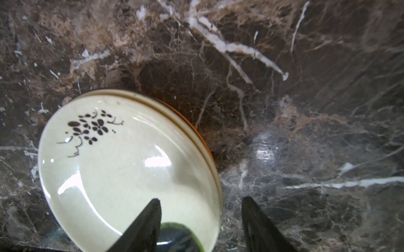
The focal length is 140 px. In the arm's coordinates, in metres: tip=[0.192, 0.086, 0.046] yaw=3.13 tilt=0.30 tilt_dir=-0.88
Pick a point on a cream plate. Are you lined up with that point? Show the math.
Cream plate: pixel (122, 174)
Going straight down, the gripper lands at: (201, 198)
Error right in the picture ≈ -0.070 m
Error up in the picture ≈ 0.004 m
Picture right, in the arm's axes = (cos(yaw), sin(yaw)) = (cos(3.13), sin(3.13)) = (-1.000, 0.012)
Picture up, in the arm's axes = (-sin(yaw), cos(yaw)) = (-0.012, -1.000)
Move = error right × picture right + error up × picture up = -0.070 × (-1.000, 0.012) + 0.004 × (-0.012, -1.000) = (0.070, -0.005) m
New position = tip + move = (0.192, 0.086) + (0.070, -0.005) = (0.262, 0.081) m
Distance to move = √(0.070² + (-0.005)²) = 0.070 m
Lined up (within 0.02 m)? 0.070 ≥ 0.02, so no
